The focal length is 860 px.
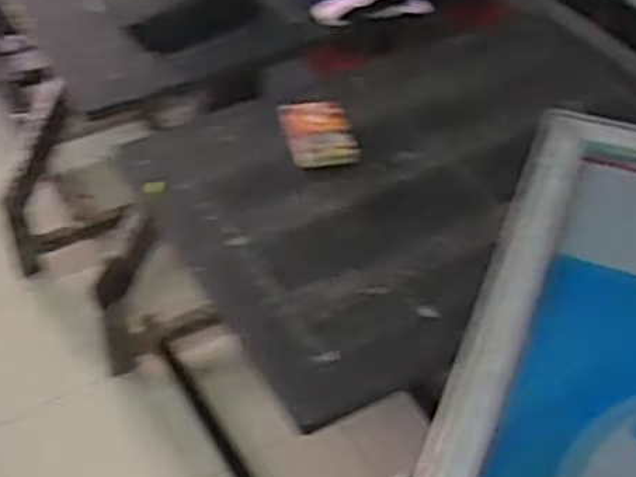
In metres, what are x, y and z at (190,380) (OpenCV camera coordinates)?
(-0.271, 0.300, 1.770)

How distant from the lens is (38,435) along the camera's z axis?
173.7 centimetres

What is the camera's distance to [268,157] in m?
0.928

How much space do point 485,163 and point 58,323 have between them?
4.726 ft

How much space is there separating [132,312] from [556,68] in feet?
3.246

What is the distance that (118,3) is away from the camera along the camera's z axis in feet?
3.957

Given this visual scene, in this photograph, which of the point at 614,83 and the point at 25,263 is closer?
the point at 614,83

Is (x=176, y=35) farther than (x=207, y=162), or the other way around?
(x=176, y=35)

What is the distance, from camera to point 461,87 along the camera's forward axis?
1.088 m

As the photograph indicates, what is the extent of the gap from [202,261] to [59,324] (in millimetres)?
1386

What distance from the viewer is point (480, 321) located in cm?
74.0

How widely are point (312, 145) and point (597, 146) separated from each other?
0.286 m

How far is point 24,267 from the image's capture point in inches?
80.46

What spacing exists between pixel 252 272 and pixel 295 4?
493 millimetres

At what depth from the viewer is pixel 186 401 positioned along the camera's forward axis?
1.765m

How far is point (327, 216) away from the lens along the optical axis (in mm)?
878

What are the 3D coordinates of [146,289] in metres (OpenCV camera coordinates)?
(-0.359, 0.106, 1.753)

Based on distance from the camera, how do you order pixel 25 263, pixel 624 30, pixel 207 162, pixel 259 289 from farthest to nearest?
pixel 25 263 → pixel 624 30 → pixel 207 162 → pixel 259 289

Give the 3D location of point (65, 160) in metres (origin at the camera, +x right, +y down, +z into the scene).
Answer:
(-0.630, -0.194, 2.094)

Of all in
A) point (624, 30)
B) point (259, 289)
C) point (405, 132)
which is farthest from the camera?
point (624, 30)

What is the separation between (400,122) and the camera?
3.335 feet

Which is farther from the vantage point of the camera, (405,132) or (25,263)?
(25,263)

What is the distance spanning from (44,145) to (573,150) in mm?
1187
